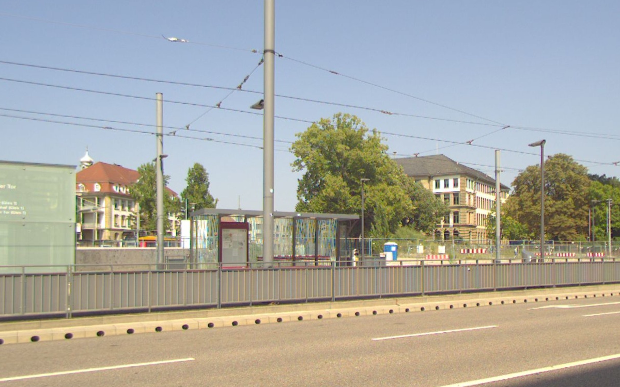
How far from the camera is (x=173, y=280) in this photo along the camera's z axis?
34.1 ft

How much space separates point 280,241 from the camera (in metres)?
23.6

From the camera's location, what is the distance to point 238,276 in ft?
36.4

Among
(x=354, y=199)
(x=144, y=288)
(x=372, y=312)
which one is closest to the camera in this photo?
(x=144, y=288)

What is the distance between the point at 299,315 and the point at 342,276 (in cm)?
176

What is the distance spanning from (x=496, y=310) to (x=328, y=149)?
6889 centimetres

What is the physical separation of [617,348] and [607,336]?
3.38ft

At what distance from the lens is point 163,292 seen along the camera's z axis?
1027 cm

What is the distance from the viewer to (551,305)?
40.4 ft

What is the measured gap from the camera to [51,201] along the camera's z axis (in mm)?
19360

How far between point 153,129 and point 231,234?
17.0 feet

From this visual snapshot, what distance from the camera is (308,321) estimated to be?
994 centimetres

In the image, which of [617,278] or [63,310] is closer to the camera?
[63,310]

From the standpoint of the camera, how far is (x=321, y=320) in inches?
393

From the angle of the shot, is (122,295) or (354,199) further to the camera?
(354,199)

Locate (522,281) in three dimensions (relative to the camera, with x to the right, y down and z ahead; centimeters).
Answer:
(670, 268, 1564)

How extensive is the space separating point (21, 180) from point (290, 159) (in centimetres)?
6134

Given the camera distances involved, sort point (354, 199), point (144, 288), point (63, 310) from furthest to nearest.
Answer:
point (354, 199), point (144, 288), point (63, 310)

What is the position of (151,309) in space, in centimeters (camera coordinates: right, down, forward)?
(-310, 219, 997)

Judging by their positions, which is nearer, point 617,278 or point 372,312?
point 372,312

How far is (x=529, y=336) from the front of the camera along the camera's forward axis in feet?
25.8

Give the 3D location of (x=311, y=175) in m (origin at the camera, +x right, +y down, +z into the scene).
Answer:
(0.34, -2.60, 75.94)

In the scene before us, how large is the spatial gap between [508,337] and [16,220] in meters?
17.5
